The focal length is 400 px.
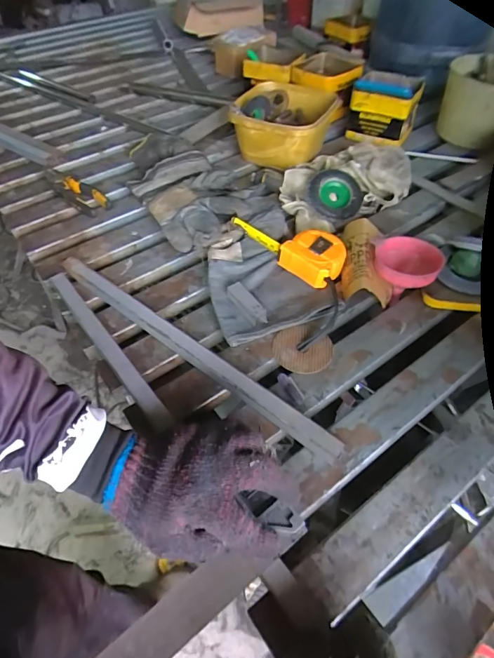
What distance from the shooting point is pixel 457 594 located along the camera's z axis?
0.331m

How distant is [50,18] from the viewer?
1.940m

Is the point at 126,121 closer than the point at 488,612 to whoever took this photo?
No

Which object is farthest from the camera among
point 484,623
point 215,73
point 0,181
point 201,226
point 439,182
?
point 215,73

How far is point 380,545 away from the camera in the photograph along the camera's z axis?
355 mm

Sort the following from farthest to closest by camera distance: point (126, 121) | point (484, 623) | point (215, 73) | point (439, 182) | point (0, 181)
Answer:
point (215, 73) > point (126, 121) > point (0, 181) > point (439, 182) > point (484, 623)

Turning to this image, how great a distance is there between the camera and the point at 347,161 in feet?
2.293

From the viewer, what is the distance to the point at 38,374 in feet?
1.085

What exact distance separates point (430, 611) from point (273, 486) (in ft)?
0.522

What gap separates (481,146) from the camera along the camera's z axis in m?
0.751

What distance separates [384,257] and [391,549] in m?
0.358

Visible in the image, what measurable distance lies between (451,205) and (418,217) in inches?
3.40

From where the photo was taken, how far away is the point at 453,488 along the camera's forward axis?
1.253ft

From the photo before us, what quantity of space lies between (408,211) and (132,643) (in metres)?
0.653

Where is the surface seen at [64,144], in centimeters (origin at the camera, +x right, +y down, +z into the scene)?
(-37.7, -38.1, 83.4)

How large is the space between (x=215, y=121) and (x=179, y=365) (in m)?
0.572

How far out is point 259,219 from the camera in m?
0.585

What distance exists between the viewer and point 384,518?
1.210 ft

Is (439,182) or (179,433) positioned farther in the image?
(439,182)

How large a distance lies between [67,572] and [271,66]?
1003 mm

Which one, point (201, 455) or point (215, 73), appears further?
point (215, 73)

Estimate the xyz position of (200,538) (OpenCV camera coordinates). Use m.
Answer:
(-0.038, 0.171, 0.328)

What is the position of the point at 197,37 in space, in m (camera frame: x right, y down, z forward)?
(-0.136, -0.803, 1.110)
